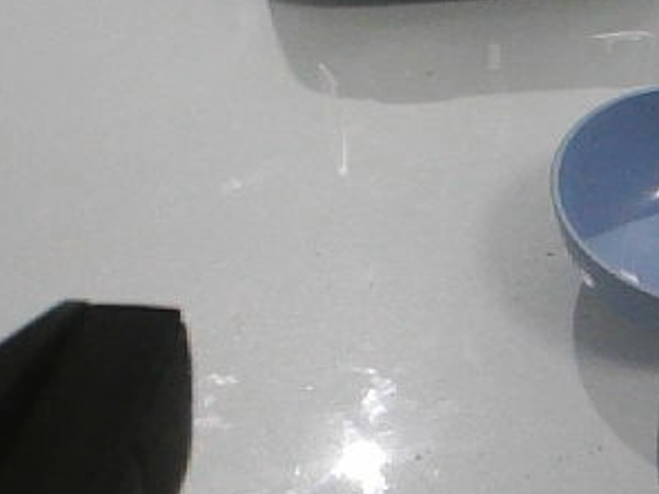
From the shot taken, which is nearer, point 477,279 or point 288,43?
point 477,279

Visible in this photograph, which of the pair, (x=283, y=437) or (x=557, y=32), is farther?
(x=557, y=32)

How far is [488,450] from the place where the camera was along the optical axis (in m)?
0.443

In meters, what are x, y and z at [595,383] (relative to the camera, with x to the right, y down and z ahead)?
(0.111, 0.057, 0.457)

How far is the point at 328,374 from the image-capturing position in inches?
18.76

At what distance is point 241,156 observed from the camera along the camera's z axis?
1.893 ft

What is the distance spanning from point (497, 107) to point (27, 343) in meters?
0.497

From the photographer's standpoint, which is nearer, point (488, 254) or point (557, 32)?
point (488, 254)

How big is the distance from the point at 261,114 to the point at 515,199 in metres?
0.151

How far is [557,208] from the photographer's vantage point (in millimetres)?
444

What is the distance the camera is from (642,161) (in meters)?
0.504

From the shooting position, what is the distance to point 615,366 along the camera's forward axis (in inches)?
18.18

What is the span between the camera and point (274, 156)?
22.60 inches

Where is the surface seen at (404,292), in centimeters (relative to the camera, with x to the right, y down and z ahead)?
(3.4, 2.1, 50.3)

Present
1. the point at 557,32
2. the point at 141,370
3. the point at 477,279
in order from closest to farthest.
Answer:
the point at 141,370
the point at 477,279
the point at 557,32

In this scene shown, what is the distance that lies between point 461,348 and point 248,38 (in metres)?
0.259

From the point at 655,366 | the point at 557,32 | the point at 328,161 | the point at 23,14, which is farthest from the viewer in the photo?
the point at 23,14

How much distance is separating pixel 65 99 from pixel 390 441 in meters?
0.293

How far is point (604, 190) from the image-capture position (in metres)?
0.500

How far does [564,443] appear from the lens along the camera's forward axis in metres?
0.440

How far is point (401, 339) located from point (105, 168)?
0.195 metres

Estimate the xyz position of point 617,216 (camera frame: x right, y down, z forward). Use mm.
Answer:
(135, -14, 504)

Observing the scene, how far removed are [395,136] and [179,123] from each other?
11.9cm
